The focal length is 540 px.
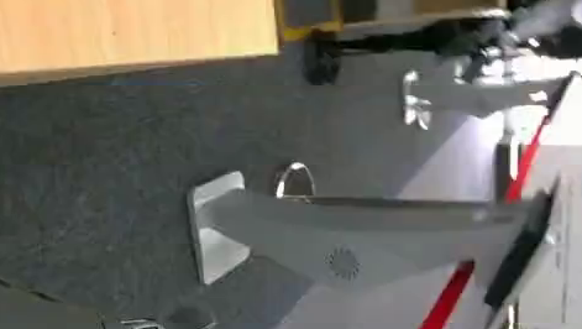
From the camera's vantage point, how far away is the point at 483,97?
3.442 meters

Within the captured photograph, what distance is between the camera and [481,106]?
348.2cm

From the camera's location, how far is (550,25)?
1779mm

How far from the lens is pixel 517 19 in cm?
183.4

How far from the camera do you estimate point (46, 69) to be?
15.61 inches
